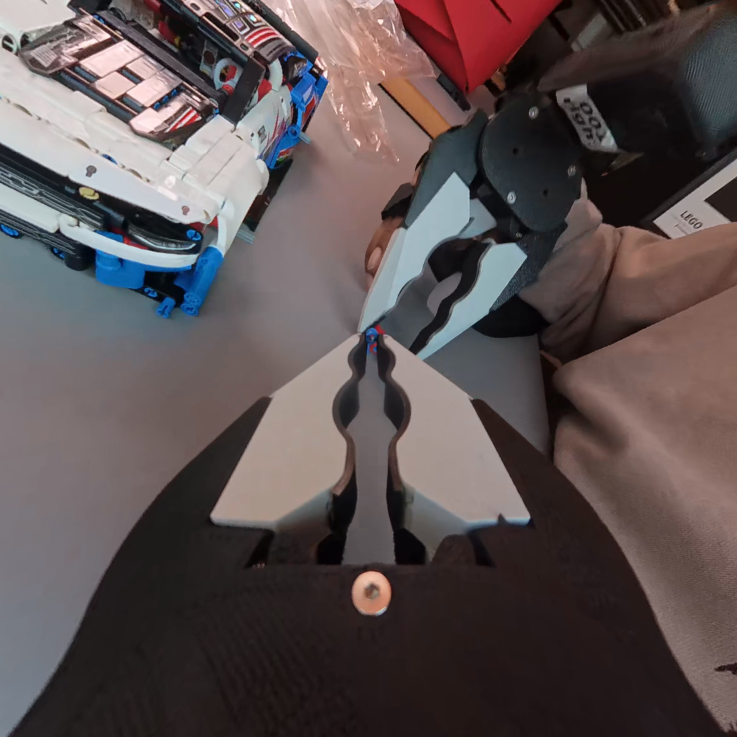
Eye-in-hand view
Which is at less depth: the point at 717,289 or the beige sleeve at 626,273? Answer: the point at 717,289
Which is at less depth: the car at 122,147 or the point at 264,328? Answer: the car at 122,147
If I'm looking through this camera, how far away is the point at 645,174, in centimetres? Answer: approx. 101.2 centimetres
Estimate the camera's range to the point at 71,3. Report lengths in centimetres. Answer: approx. 14.1 centimetres
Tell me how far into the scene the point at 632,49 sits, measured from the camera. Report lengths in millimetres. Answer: approx. 125 millimetres
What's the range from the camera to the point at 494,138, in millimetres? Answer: approx. 174 millimetres
